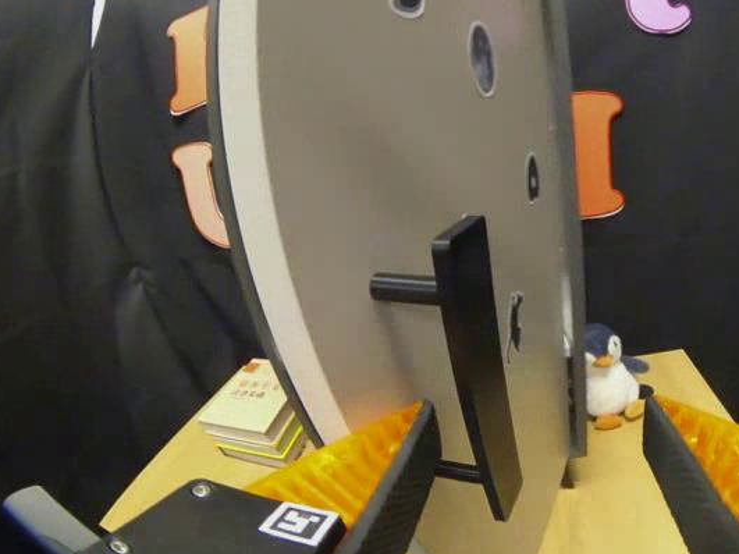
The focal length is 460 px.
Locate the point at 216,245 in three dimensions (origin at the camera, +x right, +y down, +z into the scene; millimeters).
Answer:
(-378, -72, 1065)

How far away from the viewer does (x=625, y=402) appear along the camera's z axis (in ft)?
2.09

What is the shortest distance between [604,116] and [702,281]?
44.6 centimetres

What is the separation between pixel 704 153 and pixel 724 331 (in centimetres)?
46.2

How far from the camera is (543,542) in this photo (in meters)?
0.48

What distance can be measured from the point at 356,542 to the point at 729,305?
39.17 inches

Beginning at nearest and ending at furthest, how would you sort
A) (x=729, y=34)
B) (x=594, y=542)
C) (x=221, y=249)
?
1. (x=594, y=542)
2. (x=729, y=34)
3. (x=221, y=249)

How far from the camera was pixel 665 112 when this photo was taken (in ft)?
2.14

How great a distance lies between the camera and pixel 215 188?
1.01 metres

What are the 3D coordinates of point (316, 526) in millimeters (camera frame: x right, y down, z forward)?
(-17, 61, 85)

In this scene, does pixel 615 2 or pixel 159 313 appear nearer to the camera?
pixel 615 2

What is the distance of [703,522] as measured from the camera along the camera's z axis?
0.07 metres

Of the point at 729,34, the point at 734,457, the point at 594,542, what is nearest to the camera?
the point at 734,457

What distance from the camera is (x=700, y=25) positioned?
0.56 m

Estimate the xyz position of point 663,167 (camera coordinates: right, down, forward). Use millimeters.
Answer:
(535, -229, 692)

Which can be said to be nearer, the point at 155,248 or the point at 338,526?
the point at 338,526

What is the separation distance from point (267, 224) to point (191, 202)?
1028 millimetres

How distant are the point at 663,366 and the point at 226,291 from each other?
99.8 cm

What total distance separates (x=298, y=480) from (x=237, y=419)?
68.9 cm

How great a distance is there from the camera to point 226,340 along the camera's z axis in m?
1.20

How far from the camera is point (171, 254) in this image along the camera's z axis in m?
1.14

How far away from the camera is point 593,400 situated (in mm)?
645

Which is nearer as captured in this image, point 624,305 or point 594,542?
point 594,542
